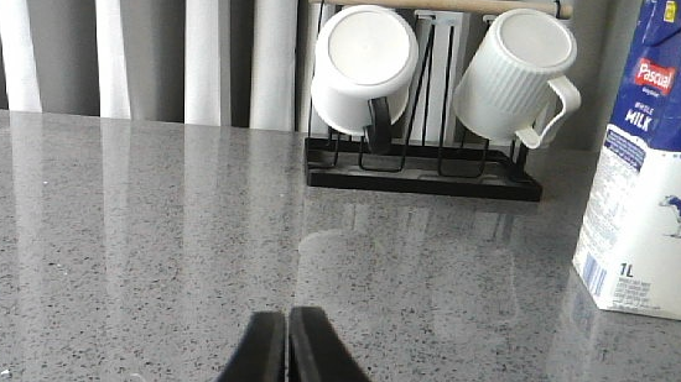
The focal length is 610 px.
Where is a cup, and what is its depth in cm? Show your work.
Location: (525, 55)
Edges: (493, 141), (559, 22)
Size in pixels = √((559 - 493)² + (141 - 22)²) = 136 px
Physical size ≈ 11.7 cm
Distance = focal length × physical size / size in pixels = 610 × 11.7 / 136 = 52.5 cm
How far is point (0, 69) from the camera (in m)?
0.785
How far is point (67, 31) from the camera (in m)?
0.747
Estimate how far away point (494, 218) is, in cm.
52.9
